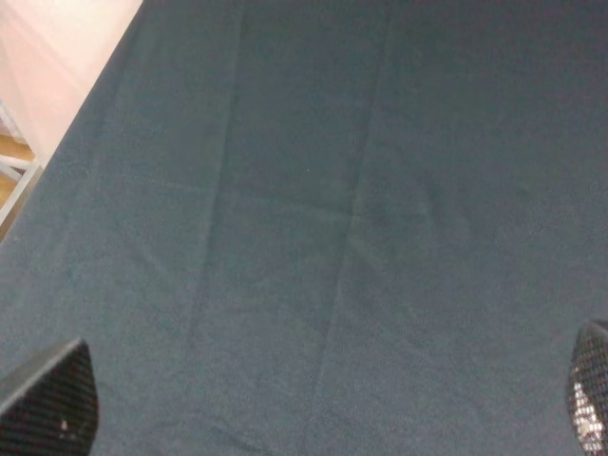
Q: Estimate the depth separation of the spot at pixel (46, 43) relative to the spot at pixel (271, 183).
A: 25.7 centimeters
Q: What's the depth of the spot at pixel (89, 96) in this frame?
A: 45.8 centimeters
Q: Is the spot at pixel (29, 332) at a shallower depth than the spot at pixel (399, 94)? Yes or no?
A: yes
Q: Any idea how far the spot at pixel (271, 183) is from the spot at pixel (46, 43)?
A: 41.8 centimeters
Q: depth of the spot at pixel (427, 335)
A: 36.3 centimeters
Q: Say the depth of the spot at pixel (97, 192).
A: 41.1 centimeters
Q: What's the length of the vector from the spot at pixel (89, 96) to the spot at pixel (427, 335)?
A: 31.4 centimeters
